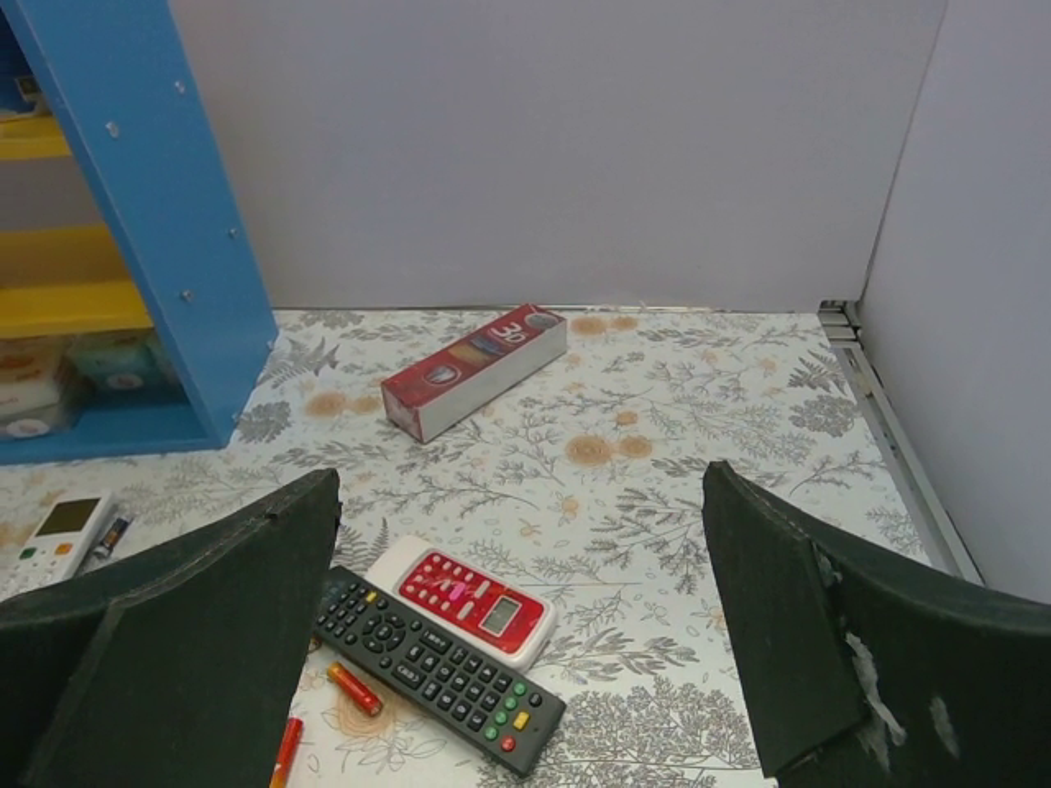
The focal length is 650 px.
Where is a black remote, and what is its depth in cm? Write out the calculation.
Location: (483, 698)
Endpoints: (412, 699), (452, 634)
Span in the image = √((452 − 412)² + (699 − 634)²) = 76 px
Actual span ≈ 4.3 cm
Depth = focal length × actual span ÷ span in the image = 650 × 4.3 ÷ 76 = 36.8 cm
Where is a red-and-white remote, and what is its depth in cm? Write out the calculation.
Location: (504, 623)
Endpoints: (447, 626), (476, 569)
Span in the image = √((476 − 447)² + (626 − 569)²) = 64 px
Actual span ≈ 4.4 cm
Depth = focal length × actual span ÷ span in the image = 650 × 4.4 ÷ 64 = 44.7 cm
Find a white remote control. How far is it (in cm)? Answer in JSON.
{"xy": [63, 537], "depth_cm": 48.0}
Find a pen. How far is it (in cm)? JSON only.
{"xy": [367, 701], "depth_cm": 38.0}
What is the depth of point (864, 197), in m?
0.661
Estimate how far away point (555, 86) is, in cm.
62.3
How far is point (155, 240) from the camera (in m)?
0.490
